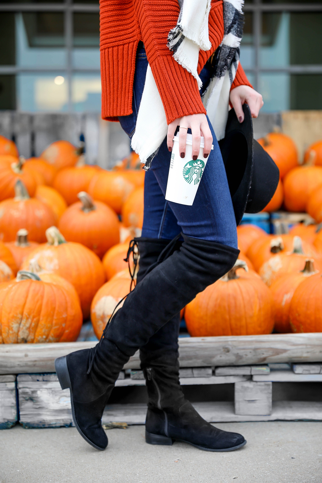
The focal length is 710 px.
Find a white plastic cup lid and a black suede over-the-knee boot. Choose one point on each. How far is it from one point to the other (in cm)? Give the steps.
White plastic cup lid: pixel (190, 140), depth ≈ 150.4 cm
Black suede over-the-knee boot: pixel (137, 327), depth ≈ 165.9 cm
Difference across the image ≈ 43.3 cm
Depth difference = 165.9 - 150.4 = 15.5 cm
Straight-line distance = sqrt(difference across the image^2 + depth difference^2) = sqrt(43.3^2 + 15.5^2) = 46.0 cm
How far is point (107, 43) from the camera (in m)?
1.661
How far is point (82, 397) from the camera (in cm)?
173.4
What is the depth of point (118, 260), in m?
2.673
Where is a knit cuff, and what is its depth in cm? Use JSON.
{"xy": [176, 89], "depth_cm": 150.9}
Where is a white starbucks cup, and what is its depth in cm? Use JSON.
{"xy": [185, 172], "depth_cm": 149.8}
